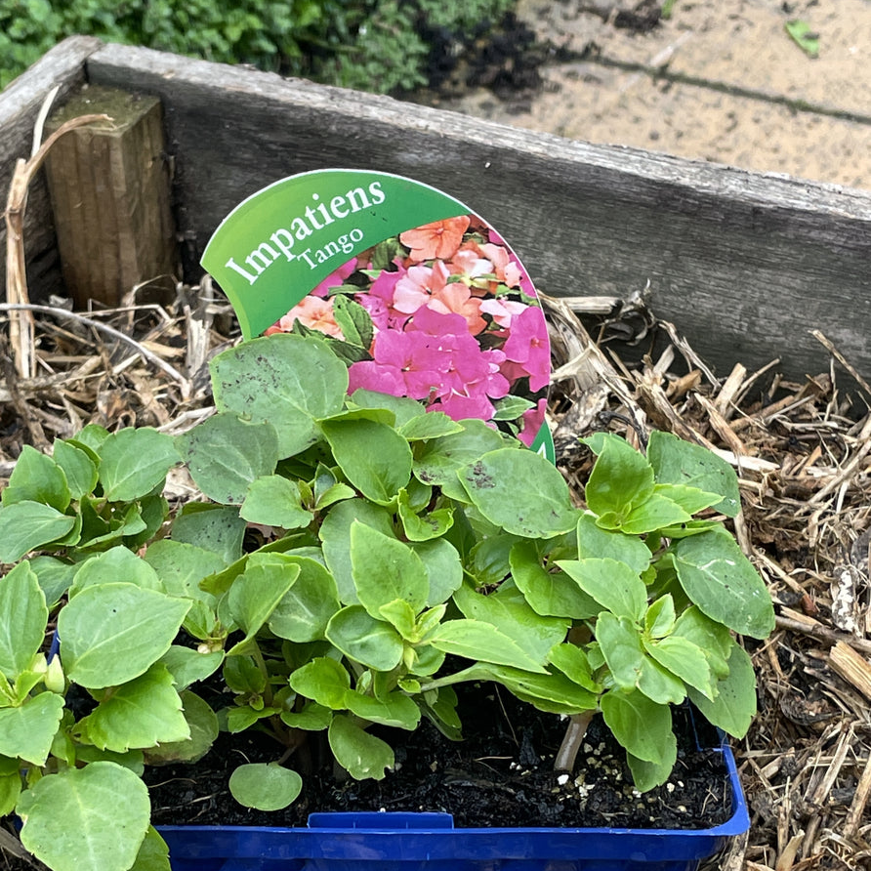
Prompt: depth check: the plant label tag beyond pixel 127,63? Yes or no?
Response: no

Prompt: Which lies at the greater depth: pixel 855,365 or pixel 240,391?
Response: pixel 855,365

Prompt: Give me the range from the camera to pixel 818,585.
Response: 0.441 metres

